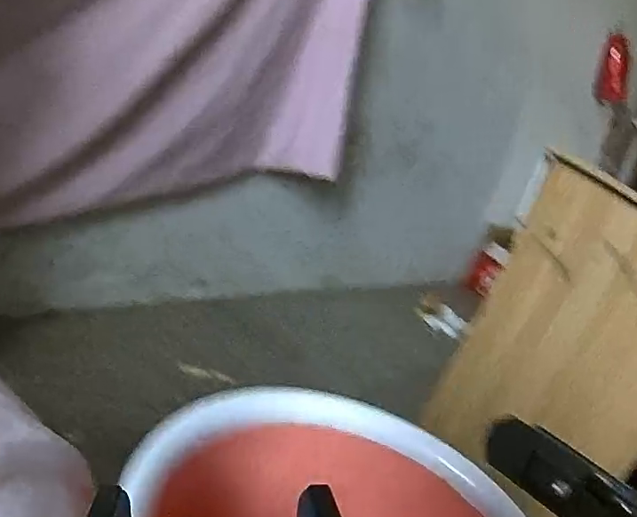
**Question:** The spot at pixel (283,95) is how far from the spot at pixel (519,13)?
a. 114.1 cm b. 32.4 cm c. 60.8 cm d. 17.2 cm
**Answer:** a

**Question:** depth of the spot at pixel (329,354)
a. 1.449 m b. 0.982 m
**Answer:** a

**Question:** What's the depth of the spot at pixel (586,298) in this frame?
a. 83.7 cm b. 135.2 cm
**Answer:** a

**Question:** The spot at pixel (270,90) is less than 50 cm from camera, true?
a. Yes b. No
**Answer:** b

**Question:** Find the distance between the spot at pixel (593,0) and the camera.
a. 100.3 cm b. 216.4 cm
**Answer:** b

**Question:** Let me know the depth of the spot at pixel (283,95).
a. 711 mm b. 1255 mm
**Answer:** b

